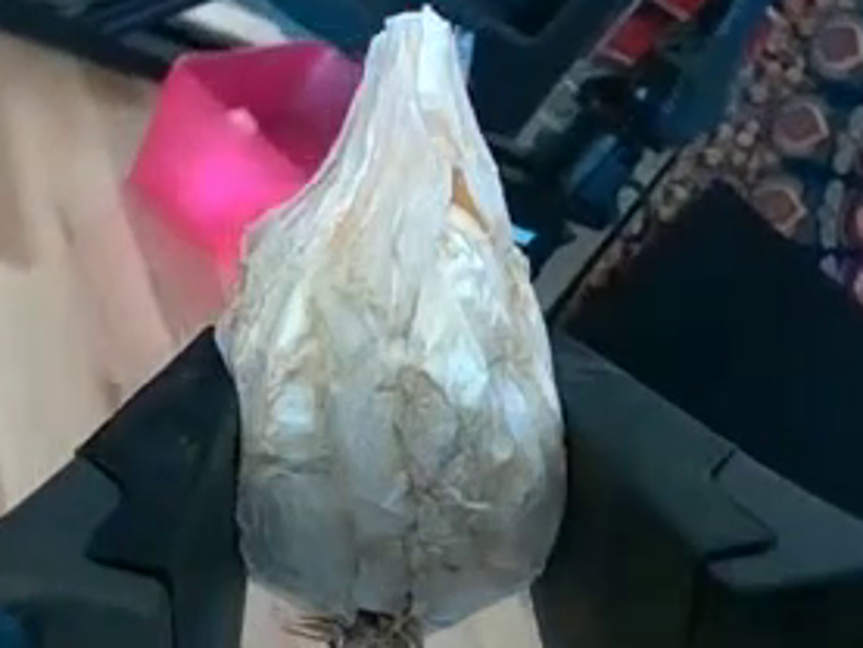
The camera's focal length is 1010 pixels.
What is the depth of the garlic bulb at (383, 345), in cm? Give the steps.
Physical span ≈ 2.8 cm
Endpoints: (228, 362), (544, 328)
Span in the image = √((544 - 228)² + (362 - 328)²) = 318 px
Distance from the camera = focal length × physical span / span in the image = 1010 × 2.8 / 318 = 8.9 cm
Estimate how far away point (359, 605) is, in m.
0.09
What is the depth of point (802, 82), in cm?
215.8
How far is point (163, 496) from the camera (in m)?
0.07
